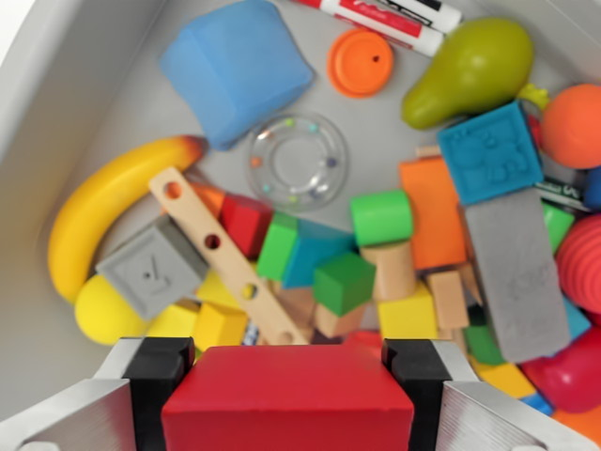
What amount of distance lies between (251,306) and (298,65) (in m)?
0.191

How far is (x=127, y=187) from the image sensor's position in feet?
1.195

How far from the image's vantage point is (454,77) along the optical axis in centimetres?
33.2

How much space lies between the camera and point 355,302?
1.251 ft

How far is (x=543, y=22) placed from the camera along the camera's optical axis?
0.327 meters

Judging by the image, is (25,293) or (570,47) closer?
(570,47)

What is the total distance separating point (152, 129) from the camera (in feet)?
1.264

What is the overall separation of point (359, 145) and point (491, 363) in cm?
21.8

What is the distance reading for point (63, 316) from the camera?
43.3 centimetres

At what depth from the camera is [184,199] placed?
0.364m

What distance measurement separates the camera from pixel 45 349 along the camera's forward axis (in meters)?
0.442

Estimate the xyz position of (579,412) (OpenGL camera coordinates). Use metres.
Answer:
(0.225, -0.153, -0.396)

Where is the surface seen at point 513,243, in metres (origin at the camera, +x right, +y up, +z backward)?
(0.146, -0.012, -0.340)

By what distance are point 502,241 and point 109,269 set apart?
0.926 ft

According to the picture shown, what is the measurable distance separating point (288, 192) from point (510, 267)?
18.0cm

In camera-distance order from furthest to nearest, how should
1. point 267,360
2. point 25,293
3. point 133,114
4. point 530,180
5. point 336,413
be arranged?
point 25,293 → point 133,114 → point 530,180 → point 267,360 → point 336,413

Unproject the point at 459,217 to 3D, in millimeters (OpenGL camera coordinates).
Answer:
(116, 7, -365)

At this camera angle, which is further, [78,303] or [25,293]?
[25,293]

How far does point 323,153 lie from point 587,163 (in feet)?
0.634

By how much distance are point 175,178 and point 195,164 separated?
38 millimetres

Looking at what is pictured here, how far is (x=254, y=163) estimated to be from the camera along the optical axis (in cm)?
39.3

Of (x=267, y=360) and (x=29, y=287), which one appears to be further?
(x=29, y=287)

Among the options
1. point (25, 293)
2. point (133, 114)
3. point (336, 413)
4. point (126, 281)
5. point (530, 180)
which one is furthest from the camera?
point (25, 293)
